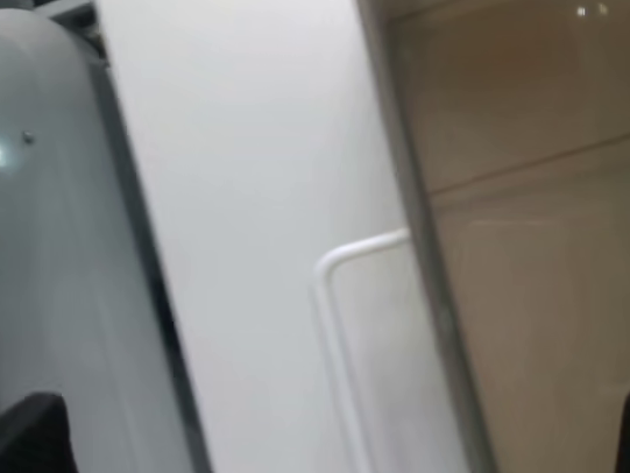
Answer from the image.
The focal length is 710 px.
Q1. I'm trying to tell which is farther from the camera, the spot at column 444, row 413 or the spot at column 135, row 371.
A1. The spot at column 135, row 371

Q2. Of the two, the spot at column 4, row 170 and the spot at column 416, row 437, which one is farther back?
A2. The spot at column 4, row 170

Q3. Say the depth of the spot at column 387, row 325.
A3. 27.2 cm

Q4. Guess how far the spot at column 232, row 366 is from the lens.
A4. 28.4 cm

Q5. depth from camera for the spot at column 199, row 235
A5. 28.4 cm

